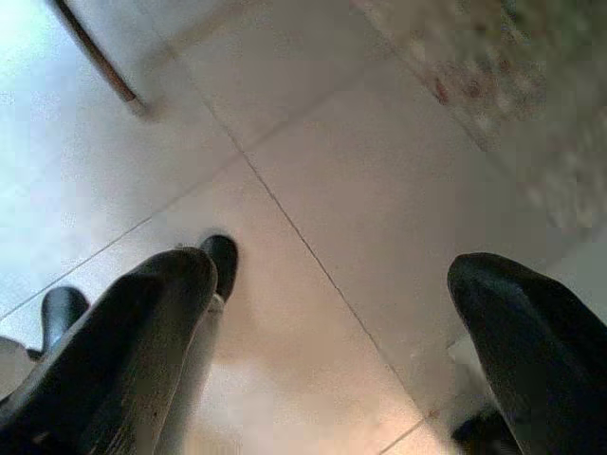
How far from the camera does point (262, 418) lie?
65.8 cm

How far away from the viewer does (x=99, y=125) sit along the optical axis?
24.65 inches

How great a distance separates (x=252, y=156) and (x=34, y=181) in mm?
350

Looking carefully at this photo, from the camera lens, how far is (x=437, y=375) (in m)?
0.690

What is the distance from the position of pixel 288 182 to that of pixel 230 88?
7.23 inches

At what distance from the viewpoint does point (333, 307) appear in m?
0.667

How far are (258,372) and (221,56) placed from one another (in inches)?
21.05

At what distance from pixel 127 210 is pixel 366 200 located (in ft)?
1.318

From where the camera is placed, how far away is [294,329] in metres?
0.660

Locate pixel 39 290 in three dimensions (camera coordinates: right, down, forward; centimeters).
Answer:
(-42.9, 10.8, 62.4)

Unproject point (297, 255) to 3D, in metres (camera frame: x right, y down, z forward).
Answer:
(-0.011, 0.054, 0.660)

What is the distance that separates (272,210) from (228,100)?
7.80 inches

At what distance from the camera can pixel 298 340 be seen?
661 millimetres

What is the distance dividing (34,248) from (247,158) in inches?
14.60

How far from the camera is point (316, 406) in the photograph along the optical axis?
0.669 meters

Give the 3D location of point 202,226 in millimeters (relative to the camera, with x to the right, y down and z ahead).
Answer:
(-169, 4, 646)

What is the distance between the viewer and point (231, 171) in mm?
648

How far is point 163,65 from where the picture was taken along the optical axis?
0.632 metres
